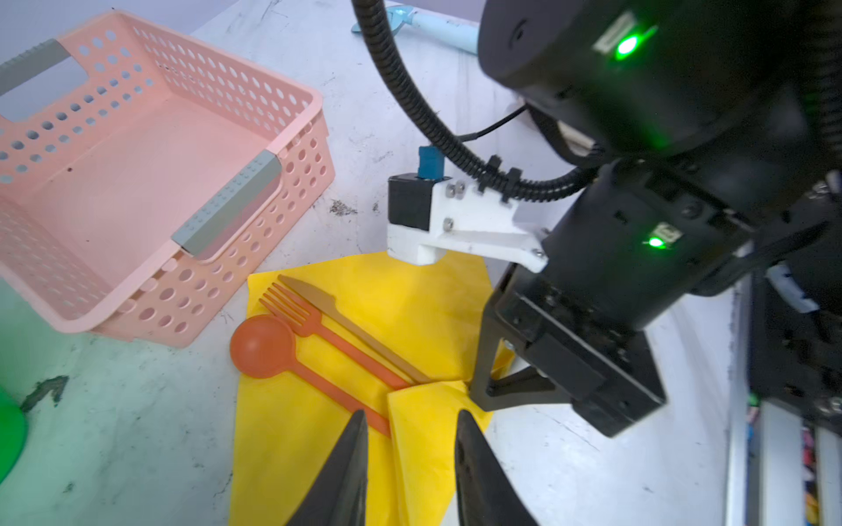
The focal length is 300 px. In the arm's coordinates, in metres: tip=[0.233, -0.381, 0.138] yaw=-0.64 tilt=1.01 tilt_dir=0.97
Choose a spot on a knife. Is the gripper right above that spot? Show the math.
Knife: pixel (308, 291)
Spot straight below the gripper: (421, 440)
Offset right in the image: about -0.091 m
Offset up in the image: about 0.101 m
Image right, in the arm's axes = (cos(yaw), sin(yaw)) = (cos(-0.64), sin(-0.64)) = (0.802, -0.597)
Image up, in the arm's axes = (-sin(yaw), cos(yaw)) = (0.597, 0.802)
Move = offset right * image right + offset up * image up = -0.091 * (0.802, -0.597) + 0.101 * (0.597, 0.802) = (-0.013, 0.135) m
Goal = tip + move = (0.233, -0.381) + (-0.013, 0.135) = (0.220, -0.246) m
Distance to move = sqrt((-0.013)^2 + 0.135^2) = 0.136 m
Lined up (within 0.02 m)? 0.136 >= 0.02, so no
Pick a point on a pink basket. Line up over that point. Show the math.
Pink basket: pixel (124, 158)
Spot straight below the gripper: (421, 440)
Offset right in the image: about -0.318 m
Offset up in the image: about 0.252 m
Image right, in the arm's axes = (cos(yaw), sin(yaw)) = (cos(-0.64), sin(-0.64)) = (0.802, -0.597)
Image up, in the arm's axes = (-sin(yaw), cos(yaw)) = (0.597, 0.802)
Move = offset right * image right + offset up * image up = -0.318 * (0.802, -0.597) + 0.252 * (0.597, 0.802) = (-0.105, 0.392) m
Goal = tip + move = (0.233, -0.381) + (-0.105, 0.392) = (0.128, 0.011) m
Distance to move = sqrt((-0.105)^2 + 0.392^2) = 0.406 m
Already lined up (within 0.02 m)? 0.406 >= 0.02, so no
